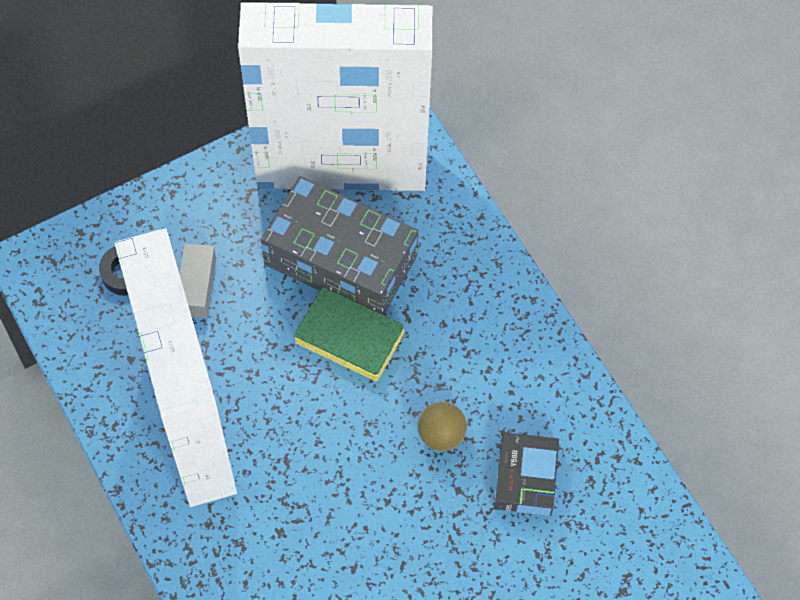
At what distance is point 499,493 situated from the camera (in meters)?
1.879

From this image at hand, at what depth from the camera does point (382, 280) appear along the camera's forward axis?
194.7 centimetres

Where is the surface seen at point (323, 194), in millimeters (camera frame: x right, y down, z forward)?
(-91, -126, 1995)

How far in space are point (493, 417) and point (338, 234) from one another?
28.1 cm

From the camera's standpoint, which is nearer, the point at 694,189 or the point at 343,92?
the point at 343,92

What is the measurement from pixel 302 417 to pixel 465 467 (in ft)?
0.650

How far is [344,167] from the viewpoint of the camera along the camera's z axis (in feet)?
6.652

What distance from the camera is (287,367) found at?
1.974 m

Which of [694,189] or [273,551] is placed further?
[694,189]

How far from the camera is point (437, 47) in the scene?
3042 mm

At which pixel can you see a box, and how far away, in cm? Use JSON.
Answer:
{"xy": [176, 366], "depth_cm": 166.8}

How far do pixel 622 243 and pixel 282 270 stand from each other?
1005 mm

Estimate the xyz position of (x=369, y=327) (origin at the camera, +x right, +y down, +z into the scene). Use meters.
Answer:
(-0.036, 0.032, 1.971)

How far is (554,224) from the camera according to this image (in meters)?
2.888

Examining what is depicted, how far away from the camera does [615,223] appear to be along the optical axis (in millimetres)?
2890

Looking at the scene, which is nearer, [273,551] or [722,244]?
[273,551]

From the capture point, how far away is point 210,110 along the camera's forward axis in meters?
2.401

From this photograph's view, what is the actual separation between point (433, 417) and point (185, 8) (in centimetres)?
66.0
